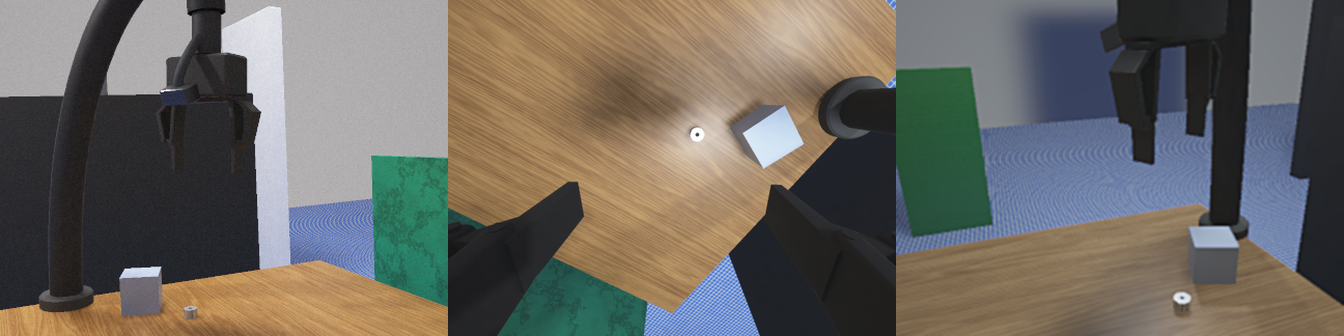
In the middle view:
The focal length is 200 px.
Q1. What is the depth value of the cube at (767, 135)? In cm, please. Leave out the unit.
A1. 26.2

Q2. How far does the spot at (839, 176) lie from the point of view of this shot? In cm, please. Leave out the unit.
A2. 63.3

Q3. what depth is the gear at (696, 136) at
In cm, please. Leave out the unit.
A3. 30.8

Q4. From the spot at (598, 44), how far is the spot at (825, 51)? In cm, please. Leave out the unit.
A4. 32.5

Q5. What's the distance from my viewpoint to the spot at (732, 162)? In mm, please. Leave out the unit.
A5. 337

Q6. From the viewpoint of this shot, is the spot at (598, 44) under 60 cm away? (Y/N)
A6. Y.

